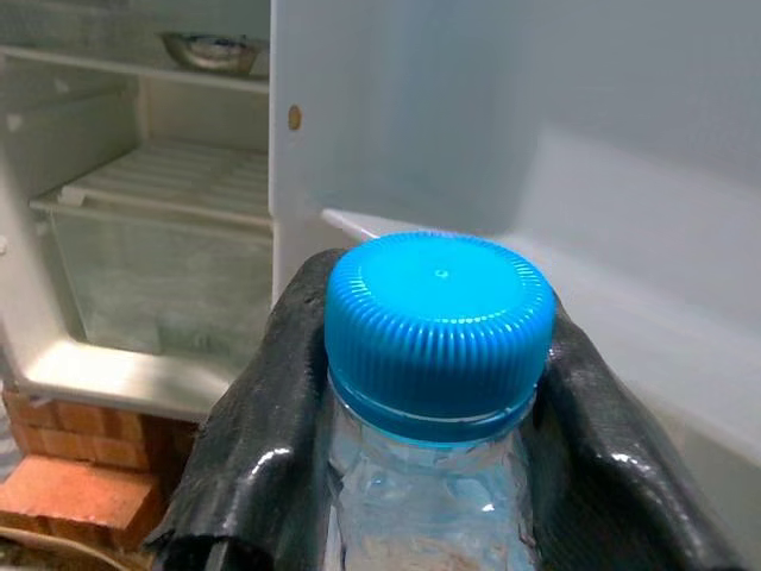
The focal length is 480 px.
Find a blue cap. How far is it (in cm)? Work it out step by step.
Pixel: (440, 318)
Edge pixels: (324, 323), (547, 351)
Size in the image = √((547 - 324)² + (351 - 323)²) = 225 px
True size ≈ 3.0 cm
Depth = focal length · true size / size in the image = 480 · 3.0 / 225 = 6.4 cm
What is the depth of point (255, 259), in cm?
59.8
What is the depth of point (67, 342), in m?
0.689
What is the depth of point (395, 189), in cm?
31.1
